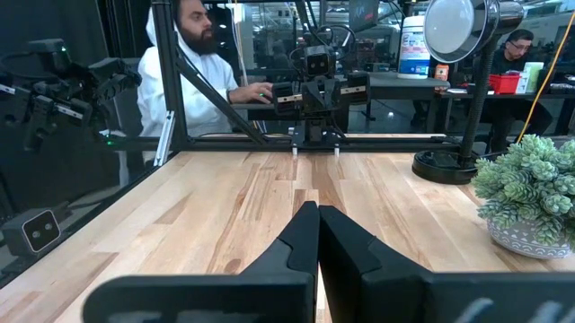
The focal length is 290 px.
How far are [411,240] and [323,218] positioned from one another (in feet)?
1.157

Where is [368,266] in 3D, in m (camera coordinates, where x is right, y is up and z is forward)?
(0.016, -0.021, 0.061)

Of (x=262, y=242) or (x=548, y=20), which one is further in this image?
(x=548, y=20)

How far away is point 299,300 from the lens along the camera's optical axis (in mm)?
36

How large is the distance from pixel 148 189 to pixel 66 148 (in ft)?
5.306

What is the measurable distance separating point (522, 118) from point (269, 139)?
2.358m

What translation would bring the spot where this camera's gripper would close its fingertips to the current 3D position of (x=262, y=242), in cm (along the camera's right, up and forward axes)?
(-5.1, -8.8, 28.8)

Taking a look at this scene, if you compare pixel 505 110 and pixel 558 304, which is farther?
pixel 505 110

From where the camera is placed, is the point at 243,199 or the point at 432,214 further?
the point at 243,199

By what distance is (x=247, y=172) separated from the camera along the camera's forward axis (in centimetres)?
62.6

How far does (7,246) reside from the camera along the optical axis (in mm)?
352

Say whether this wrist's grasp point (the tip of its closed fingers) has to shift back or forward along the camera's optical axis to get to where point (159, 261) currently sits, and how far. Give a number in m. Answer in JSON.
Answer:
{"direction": "forward", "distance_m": 0.253}

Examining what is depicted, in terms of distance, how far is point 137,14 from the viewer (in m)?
2.087

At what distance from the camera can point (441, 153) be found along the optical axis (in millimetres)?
637

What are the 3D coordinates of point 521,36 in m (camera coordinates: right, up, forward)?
(1.492, 0.837, 1.893)

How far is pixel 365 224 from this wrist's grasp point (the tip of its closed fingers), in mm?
346

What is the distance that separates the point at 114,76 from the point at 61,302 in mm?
711

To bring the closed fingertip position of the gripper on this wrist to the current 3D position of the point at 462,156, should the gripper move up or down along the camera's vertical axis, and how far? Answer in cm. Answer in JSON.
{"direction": "up", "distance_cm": 3.4}

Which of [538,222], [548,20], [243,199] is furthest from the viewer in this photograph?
[548,20]

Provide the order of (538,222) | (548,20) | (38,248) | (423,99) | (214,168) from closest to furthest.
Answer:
(538,222) < (38,248) < (214,168) < (423,99) < (548,20)

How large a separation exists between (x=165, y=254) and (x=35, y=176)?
172.6 cm

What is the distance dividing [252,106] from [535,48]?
2.152 meters

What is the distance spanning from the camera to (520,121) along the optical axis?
2339 mm

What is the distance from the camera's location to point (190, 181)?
589mm

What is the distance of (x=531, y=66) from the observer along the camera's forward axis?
1968 mm

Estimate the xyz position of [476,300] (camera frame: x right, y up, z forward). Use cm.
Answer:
(2.3, -1.7, 3.6)

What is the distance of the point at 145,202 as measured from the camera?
0.509 metres
